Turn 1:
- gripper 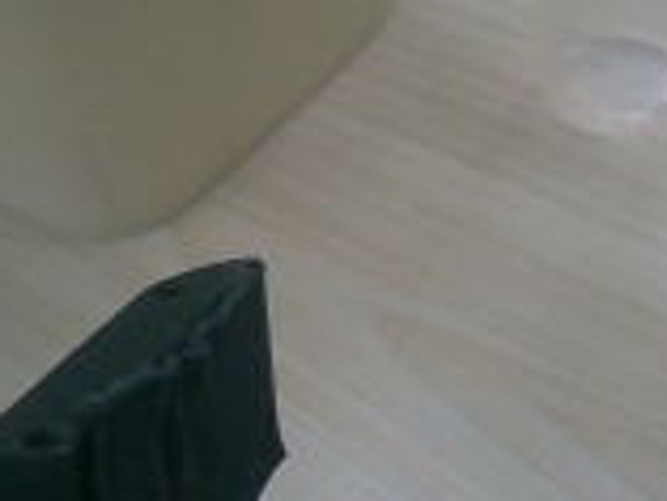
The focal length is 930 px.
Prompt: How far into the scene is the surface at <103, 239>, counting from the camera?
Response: 26 centimeters

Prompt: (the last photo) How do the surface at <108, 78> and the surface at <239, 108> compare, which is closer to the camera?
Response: the surface at <108, 78>

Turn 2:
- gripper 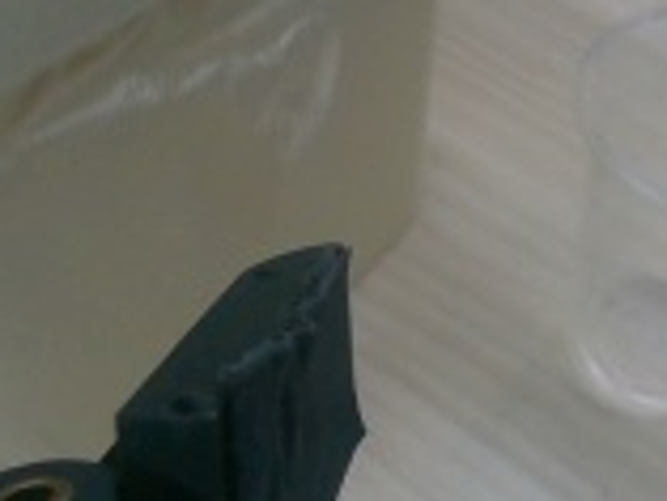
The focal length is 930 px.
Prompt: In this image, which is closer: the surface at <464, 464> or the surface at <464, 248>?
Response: the surface at <464, 464>

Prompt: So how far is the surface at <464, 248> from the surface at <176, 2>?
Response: 15 centimeters

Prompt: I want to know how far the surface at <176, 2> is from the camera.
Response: 15 centimeters

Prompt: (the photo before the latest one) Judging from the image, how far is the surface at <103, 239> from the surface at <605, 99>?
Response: 14 centimeters

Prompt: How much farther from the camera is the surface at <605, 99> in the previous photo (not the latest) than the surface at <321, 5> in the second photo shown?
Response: 9 centimeters

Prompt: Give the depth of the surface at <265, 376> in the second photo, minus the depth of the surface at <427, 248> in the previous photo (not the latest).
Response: -17 centimeters

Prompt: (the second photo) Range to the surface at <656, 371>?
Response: 23 centimeters

